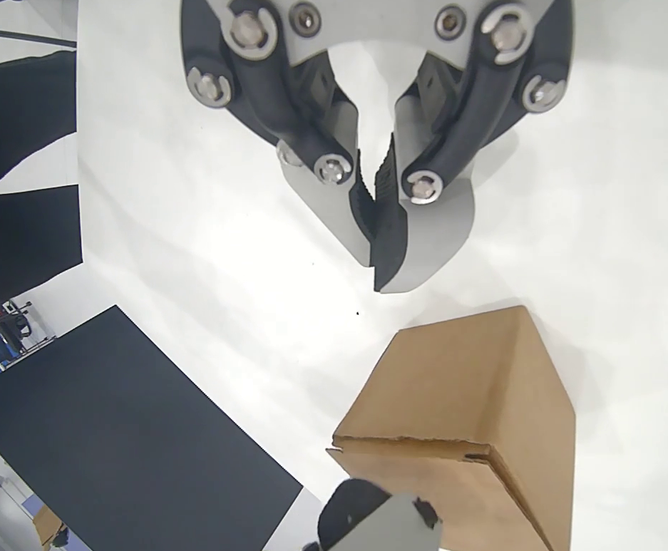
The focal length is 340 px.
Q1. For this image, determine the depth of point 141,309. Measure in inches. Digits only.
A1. 17.1

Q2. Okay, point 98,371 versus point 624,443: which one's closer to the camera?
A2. point 624,443

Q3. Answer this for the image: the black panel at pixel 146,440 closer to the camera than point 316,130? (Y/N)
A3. N

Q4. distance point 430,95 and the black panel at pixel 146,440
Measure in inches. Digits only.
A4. 41.2

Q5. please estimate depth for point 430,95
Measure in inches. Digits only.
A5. 3.0

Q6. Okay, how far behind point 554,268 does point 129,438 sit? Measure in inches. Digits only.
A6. 28.9

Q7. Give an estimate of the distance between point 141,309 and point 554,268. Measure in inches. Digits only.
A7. 17.4

